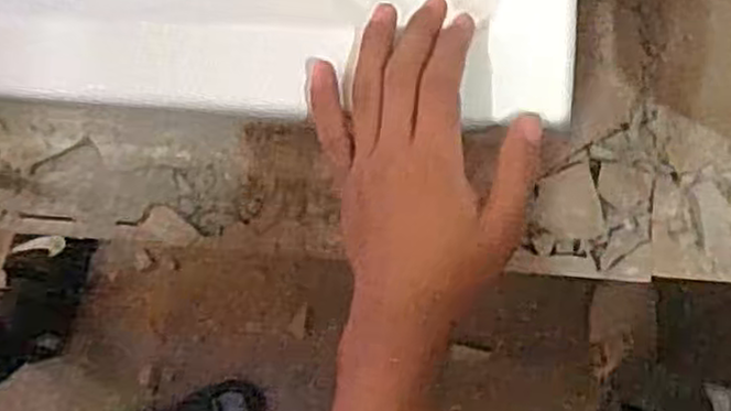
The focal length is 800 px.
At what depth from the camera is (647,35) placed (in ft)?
1.653

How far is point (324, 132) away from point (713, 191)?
265 millimetres

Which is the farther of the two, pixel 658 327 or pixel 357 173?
pixel 658 327

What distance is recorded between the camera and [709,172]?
496mm

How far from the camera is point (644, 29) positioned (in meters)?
0.504

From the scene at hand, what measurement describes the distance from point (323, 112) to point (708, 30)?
27.8cm

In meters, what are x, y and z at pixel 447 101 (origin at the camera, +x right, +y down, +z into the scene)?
(0.037, -0.047, 0.359)

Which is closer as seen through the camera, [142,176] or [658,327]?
[142,176]

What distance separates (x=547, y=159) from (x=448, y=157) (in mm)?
179

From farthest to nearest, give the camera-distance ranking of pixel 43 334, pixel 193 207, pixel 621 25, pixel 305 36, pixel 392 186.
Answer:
pixel 43 334, pixel 193 207, pixel 621 25, pixel 305 36, pixel 392 186

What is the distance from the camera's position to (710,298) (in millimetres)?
1175

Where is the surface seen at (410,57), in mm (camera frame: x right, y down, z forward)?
(21, -68, 368)

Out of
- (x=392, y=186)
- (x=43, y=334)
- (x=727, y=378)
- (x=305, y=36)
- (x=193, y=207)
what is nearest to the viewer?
(x=392, y=186)

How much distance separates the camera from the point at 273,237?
56.4 centimetres

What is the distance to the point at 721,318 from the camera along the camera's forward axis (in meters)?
1.157

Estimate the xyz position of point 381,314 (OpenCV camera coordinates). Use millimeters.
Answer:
(9, 47, 370)

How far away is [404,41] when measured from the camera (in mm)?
373

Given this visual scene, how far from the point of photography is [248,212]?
1.873 ft

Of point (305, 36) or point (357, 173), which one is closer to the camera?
point (357, 173)

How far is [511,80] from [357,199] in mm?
92

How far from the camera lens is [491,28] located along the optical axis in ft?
1.230

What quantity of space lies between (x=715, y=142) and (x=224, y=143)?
12.95 inches

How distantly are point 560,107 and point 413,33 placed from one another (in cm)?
7.8
